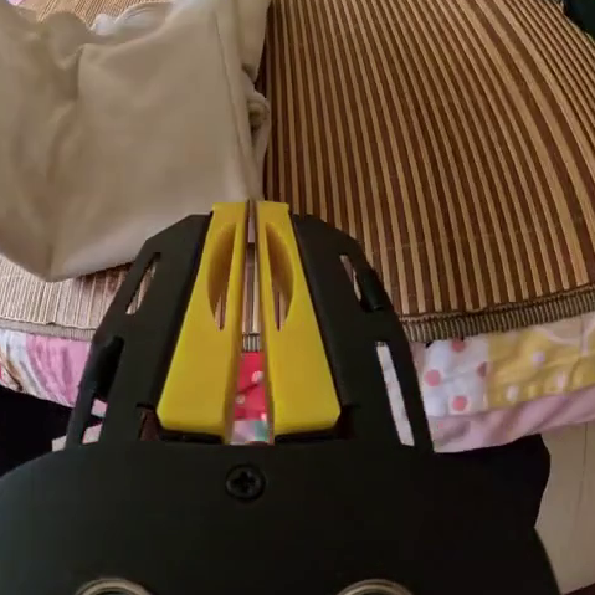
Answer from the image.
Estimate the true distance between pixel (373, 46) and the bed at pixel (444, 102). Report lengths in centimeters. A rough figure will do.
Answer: About 7 centimeters.
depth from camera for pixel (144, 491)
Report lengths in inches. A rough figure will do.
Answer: About 2 inches.
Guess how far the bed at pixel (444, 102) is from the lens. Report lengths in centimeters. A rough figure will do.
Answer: About 19 centimeters.
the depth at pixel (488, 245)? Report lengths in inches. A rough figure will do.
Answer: About 7 inches.
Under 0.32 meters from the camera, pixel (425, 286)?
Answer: Yes.
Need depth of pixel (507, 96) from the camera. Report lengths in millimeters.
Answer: About 180 millimeters.
